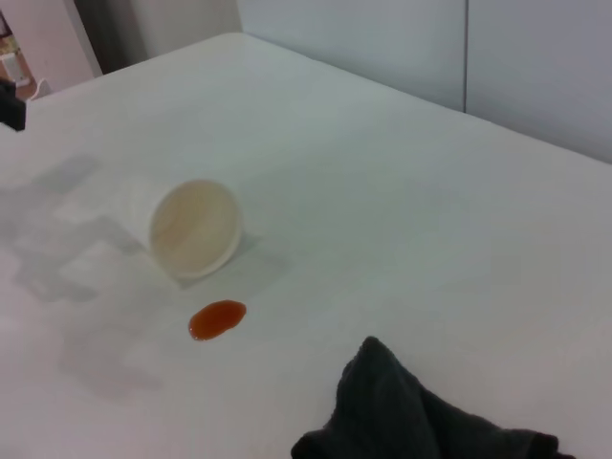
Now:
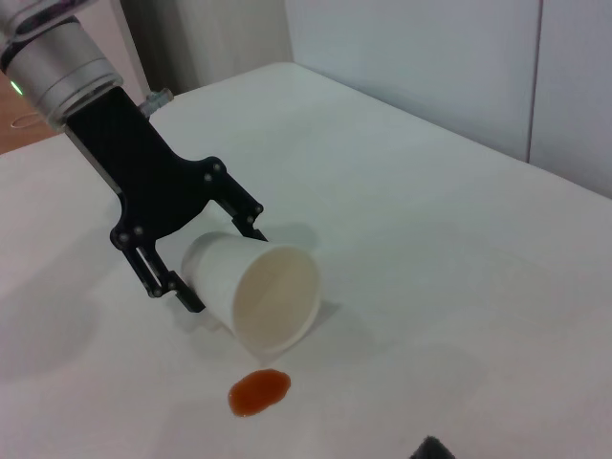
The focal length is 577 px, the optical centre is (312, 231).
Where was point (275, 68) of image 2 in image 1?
[224, 38]
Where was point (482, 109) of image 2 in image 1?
[420, 64]
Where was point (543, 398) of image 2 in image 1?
[472, 306]
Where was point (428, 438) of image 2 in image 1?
[368, 337]
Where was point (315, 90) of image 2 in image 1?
[262, 56]
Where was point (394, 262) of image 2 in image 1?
[339, 204]
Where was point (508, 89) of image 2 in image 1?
[442, 43]
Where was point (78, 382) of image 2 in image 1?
[40, 324]
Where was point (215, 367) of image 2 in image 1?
[172, 303]
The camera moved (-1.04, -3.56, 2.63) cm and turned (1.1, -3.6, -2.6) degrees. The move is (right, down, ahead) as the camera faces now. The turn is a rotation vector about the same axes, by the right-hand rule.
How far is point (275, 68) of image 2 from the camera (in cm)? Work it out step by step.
In image 1: (224, 38)
Lens distortion: small
With the camera's turn undone = (224, 38) rotated by (-1.1, 3.6, 2.6) degrees = (270, 49)
Disparity in y = 49 - 68 = -19 px
Pixels from centre = 49 - 231 = -182 px
Depth = (focal length * move down - pixels from centre * move ahead) / disparity = (577 * (-3.56) - (-182) * 2.63) / (-19) = (-2054.12 - (-478.66)) / (-19) = -1575.46 / (-19) = 82.9 cm
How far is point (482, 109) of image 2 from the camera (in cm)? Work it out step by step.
In image 1: (420, 64)
Lens distortion: small
With the camera's turn undone = (420, 64) rotated by (-1.1, 3.6, 2.6) degrees = (465, 80)
Disparity in y = 80 - 109 = -29 px
Pixels from centre = 80 - 231 = -151 px
Depth = (focal length * move down - pixels from centre * move ahead) / disparity = (577 * (-3.56) - (-151) * 2.63) / (-29) = (-2054.12 - (-397.13)) / (-29) = -1656.99 / (-29) = 57.1 cm
